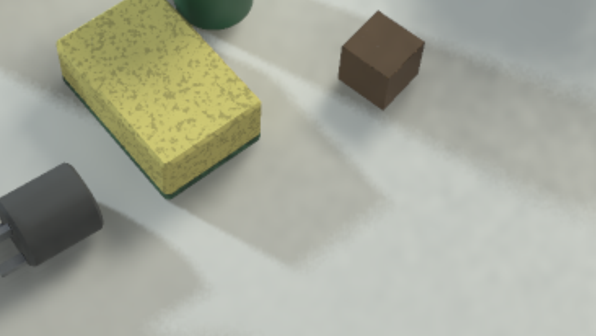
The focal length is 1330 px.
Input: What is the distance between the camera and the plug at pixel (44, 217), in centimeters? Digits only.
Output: 71.8
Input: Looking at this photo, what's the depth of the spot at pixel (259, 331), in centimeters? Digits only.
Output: 73.1
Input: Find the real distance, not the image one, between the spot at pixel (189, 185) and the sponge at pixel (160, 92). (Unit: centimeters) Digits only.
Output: 5.7
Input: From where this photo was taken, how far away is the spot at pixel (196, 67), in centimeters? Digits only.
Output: 76.6
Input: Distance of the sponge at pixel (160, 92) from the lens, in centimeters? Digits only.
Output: 75.7
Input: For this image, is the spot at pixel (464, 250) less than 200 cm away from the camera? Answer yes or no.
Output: yes
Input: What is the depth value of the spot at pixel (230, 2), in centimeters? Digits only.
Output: 80.2
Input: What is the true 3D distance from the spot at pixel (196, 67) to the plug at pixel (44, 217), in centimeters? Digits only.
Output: 12.5
